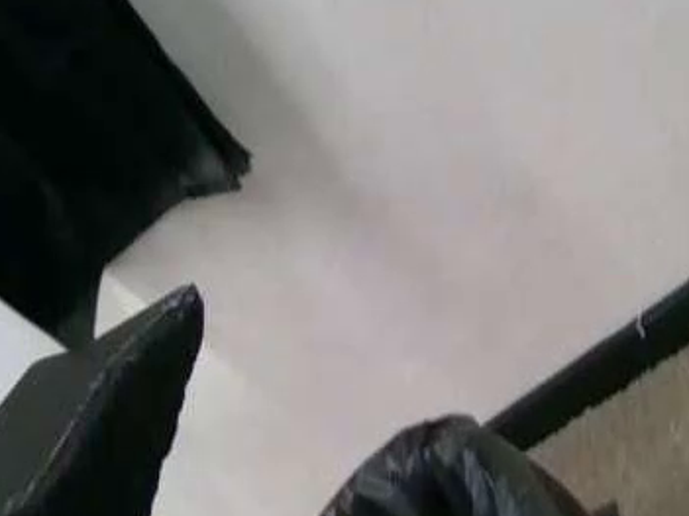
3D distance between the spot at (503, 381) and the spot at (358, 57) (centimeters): 29.1
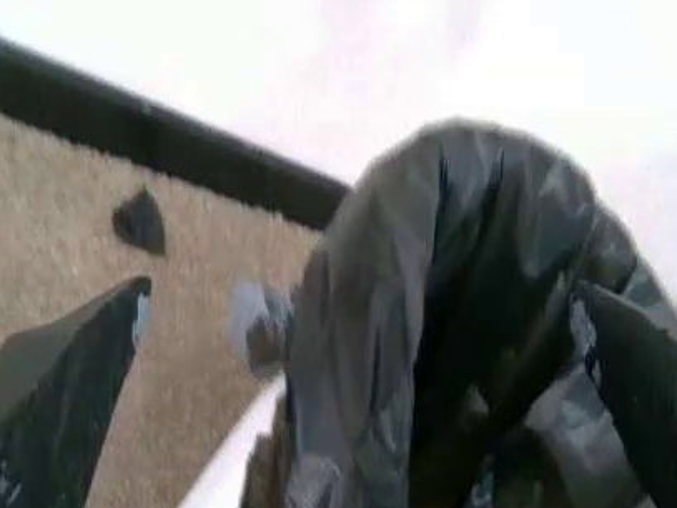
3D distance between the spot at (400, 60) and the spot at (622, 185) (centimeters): 31.1
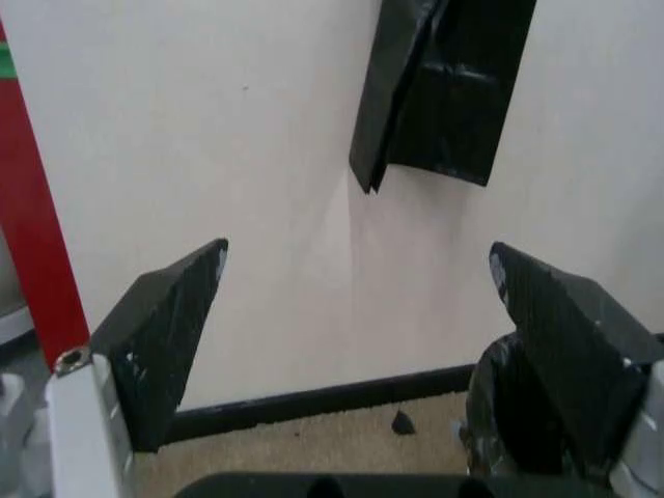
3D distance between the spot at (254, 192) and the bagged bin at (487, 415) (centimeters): 38.7
